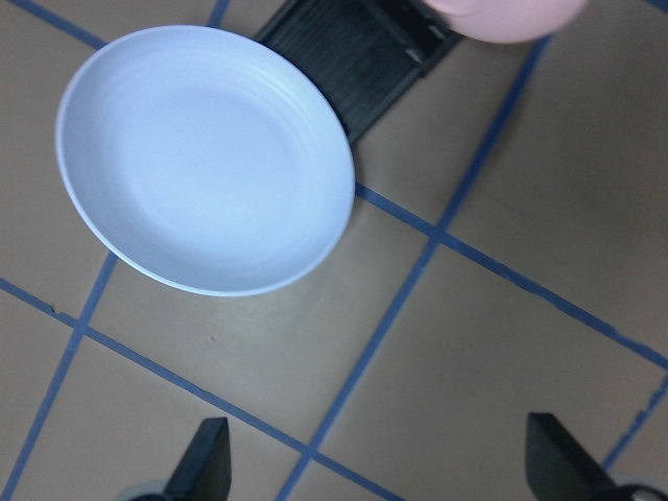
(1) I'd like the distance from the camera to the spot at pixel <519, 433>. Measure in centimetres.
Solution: 44.5 cm
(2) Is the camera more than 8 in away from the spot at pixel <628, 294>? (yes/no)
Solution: Yes
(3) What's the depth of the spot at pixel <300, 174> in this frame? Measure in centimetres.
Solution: 40.0 cm
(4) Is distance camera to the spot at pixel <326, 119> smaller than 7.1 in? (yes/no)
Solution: No
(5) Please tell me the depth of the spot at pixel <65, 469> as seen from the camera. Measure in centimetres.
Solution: 48.1 cm
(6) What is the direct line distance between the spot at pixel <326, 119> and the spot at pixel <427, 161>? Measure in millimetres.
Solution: 91 mm
